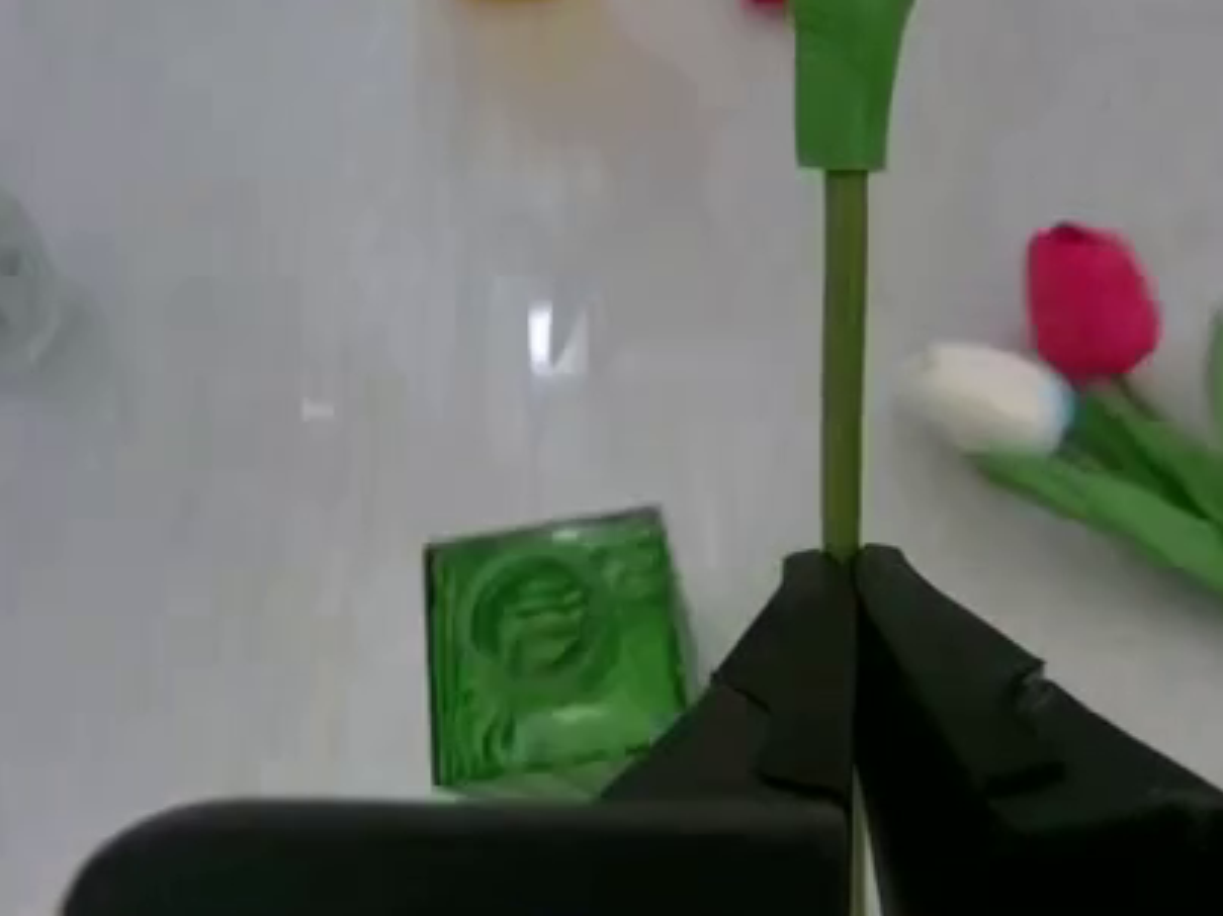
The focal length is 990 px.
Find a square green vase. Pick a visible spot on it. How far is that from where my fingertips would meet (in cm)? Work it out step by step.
Where the fingertips would meet: at (845, 615), depth ≈ 11.0 cm
Square green vase: at (553, 644), depth ≈ 19.5 cm
Ahead = object depth − fingertip depth = 19.5 − 11.0 = 8.5 cm
Right of the fingertips ≈ -5.0 cm
Down from the fingertips ≈ 2.1 cm
Straight-line distance = √(ahead² + right² + down²) = √(8.5² + (-5.0)² + 2.1²) = 10.1 cm
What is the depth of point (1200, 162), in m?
0.341
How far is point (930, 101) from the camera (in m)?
0.355
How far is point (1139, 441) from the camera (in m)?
0.276
